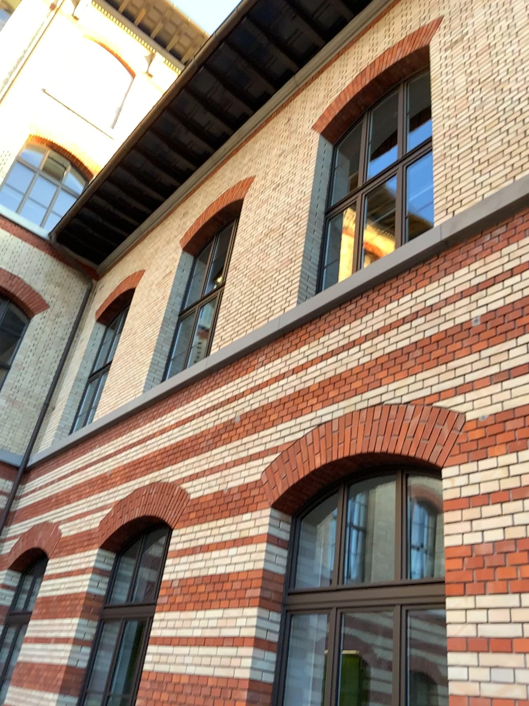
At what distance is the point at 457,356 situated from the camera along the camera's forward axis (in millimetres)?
4094

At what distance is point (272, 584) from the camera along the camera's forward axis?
466cm

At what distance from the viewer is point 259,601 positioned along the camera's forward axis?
4.67 m

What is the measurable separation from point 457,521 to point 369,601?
100 cm

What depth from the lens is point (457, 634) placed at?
126 inches

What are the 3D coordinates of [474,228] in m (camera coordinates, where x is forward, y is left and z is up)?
(4.49, -1.61, 0.89)

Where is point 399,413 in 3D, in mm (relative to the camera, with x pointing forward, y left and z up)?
(4340, -1007, -502)

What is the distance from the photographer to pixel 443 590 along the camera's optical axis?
11.2ft

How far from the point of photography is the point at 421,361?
14.3 ft

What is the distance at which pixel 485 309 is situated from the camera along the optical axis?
4.05 m

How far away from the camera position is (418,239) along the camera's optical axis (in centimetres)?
485

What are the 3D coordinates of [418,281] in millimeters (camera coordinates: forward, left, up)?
(4781, -1266, 526)

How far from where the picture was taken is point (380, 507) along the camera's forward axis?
436cm

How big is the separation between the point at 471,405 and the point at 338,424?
1274mm

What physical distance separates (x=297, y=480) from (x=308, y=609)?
979 mm

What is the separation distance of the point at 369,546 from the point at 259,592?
1027mm
